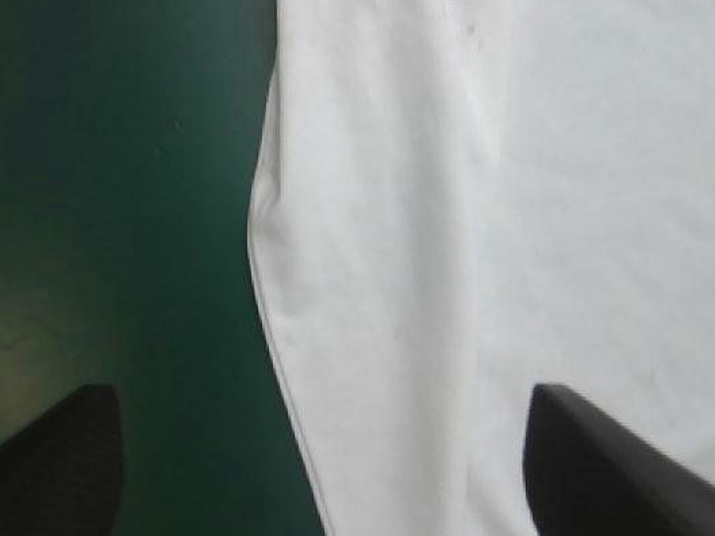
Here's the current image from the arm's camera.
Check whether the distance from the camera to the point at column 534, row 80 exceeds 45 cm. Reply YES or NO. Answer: NO
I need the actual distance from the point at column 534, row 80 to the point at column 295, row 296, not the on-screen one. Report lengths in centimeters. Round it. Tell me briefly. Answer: approx 14 cm
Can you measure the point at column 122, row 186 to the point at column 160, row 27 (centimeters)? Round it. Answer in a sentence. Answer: I'd say 7 cm.
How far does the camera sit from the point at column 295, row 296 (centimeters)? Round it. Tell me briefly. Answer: Looks like 28 cm.
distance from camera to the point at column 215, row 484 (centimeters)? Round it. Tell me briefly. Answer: 28 cm.
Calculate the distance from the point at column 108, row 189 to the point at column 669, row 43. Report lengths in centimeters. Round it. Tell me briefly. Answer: Around 24 cm.
